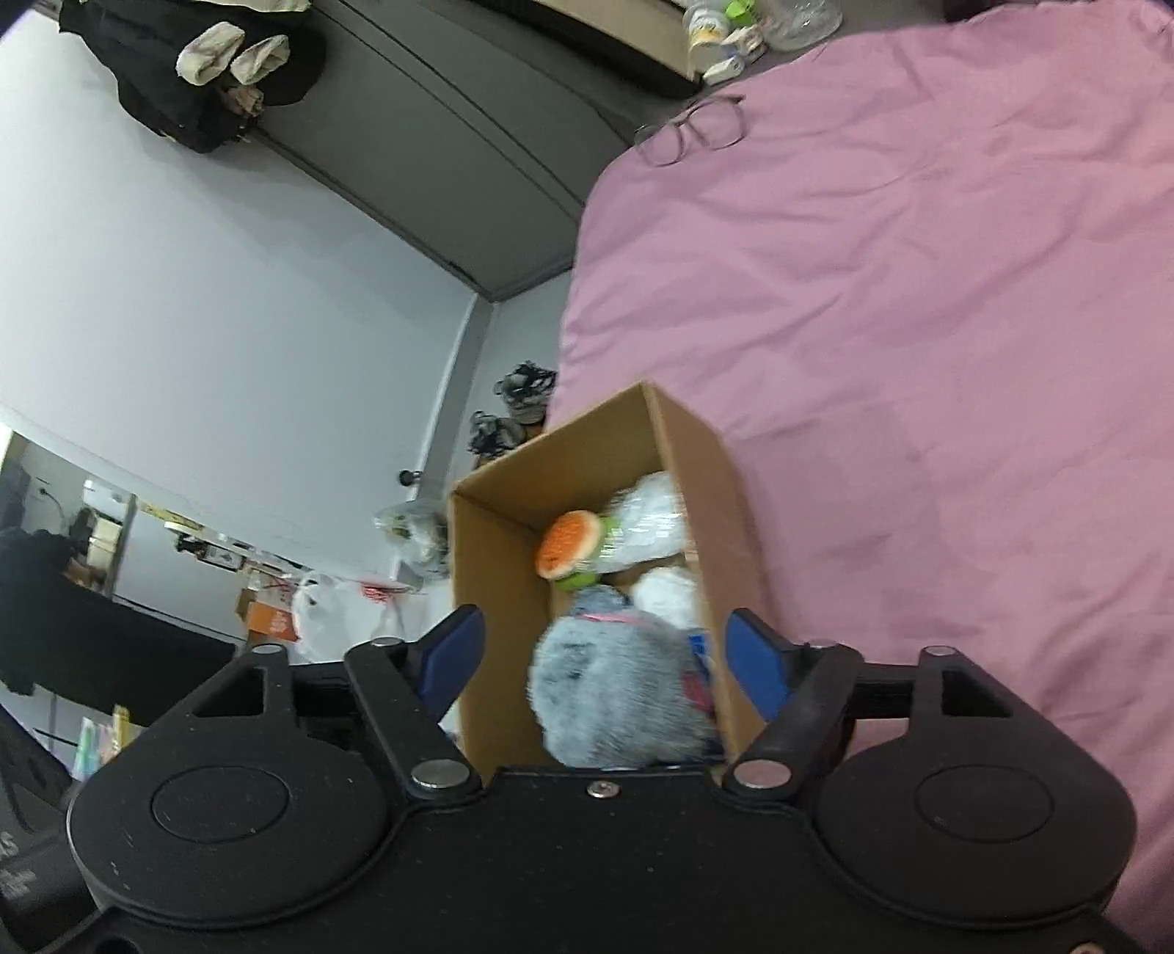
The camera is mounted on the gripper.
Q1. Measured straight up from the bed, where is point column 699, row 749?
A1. Relative to the bed, the height of point column 699, row 749 is 6.1 centimeters.

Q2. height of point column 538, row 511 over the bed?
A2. Relative to the bed, the height of point column 538, row 511 is 4.5 centimeters.

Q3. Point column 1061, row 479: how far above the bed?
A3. Point column 1061, row 479 is 0.0 centimeters above the bed.

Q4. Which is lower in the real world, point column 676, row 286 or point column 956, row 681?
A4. The one that's lower is point column 676, row 286.

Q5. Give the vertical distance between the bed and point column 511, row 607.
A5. Point column 511, row 607 is 5.5 centimeters above the bed.

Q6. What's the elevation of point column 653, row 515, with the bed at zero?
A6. Measured up from the bed, point column 653, row 515 is at 4.3 centimeters.

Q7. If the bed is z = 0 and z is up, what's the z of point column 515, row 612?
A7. Point column 515, row 612 is 5.1 centimeters above the bed.

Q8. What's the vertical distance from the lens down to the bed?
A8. The lens's height over the bed is 28.2 centimeters.

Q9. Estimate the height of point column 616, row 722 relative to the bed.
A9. Measured up from the bed, point column 616, row 722 is at 8.6 centimeters.

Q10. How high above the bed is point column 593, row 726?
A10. Measured up from the bed, point column 593, row 726 is at 8.7 centimeters.

